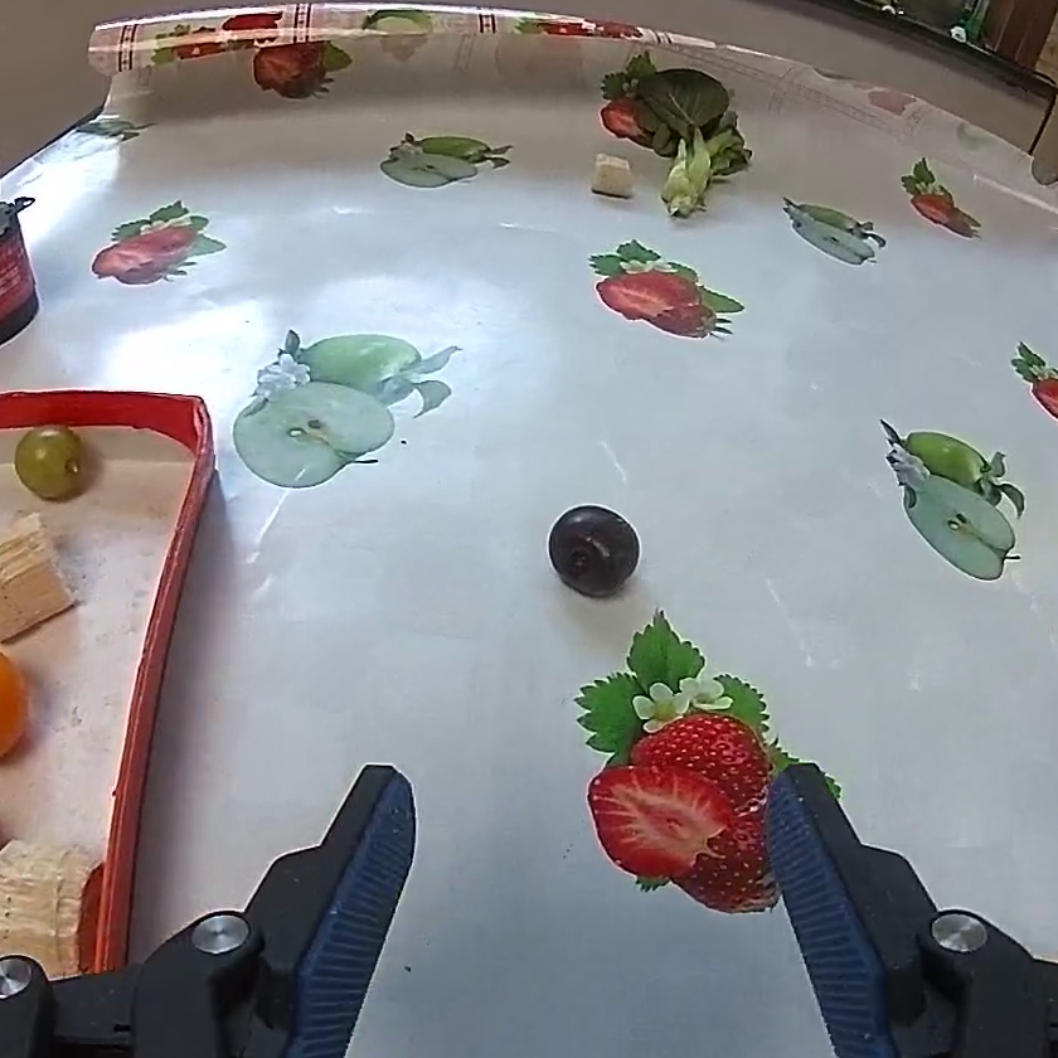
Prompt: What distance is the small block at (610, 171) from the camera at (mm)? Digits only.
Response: 427

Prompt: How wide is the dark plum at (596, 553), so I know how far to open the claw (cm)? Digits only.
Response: 2.8

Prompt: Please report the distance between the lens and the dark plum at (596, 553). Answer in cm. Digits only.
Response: 23.2

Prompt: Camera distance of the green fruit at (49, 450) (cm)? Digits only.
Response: 21.4

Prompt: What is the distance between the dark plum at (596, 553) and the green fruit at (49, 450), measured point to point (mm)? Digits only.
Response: 188

